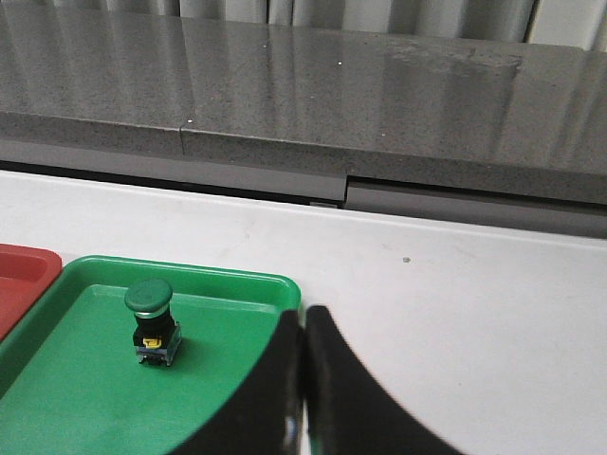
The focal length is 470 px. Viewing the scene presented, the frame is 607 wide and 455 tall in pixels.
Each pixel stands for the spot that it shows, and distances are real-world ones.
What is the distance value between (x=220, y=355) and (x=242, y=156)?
27.5cm

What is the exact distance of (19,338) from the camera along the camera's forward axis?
0.415 metres

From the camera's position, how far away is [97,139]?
2.094ft

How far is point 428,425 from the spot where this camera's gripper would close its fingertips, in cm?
32.2

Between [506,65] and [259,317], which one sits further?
[506,65]

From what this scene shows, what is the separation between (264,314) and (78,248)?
0.246 metres

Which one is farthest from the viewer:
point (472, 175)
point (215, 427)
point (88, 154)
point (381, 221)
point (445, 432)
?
point (88, 154)

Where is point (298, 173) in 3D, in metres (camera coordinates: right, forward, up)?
(-0.003, 0.632, 0.058)

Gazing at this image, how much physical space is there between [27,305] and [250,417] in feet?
1.462

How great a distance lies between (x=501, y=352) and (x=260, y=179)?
0.365 m

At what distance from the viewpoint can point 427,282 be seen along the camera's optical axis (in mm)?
527

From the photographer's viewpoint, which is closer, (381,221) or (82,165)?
(381,221)

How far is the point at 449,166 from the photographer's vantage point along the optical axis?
1.880ft

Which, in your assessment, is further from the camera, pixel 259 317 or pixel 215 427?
pixel 259 317

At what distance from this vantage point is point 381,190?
0.625 m

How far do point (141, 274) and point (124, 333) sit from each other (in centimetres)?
6.7

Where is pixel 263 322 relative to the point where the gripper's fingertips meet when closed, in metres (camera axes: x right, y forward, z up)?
(-0.041, 0.354, -0.075)

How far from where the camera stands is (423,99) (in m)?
0.733

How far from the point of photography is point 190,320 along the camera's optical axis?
47.0 cm

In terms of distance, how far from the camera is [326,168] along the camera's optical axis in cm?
60.4

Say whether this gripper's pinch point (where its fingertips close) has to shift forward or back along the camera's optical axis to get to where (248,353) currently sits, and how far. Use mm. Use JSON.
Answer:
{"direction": "forward", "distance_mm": 324}

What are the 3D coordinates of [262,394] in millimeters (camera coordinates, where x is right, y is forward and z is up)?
(-6, 76, -29)

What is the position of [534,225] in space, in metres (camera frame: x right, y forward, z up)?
(0.306, 0.616, -0.011)

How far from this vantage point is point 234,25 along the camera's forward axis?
3.436 feet

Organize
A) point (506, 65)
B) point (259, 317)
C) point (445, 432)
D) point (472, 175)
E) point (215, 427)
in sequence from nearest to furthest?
point (215, 427), point (445, 432), point (259, 317), point (472, 175), point (506, 65)

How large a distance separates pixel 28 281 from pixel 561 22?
3.721ft

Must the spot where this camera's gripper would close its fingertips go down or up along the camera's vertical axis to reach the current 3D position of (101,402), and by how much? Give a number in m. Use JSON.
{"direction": "down", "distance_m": 0.123}
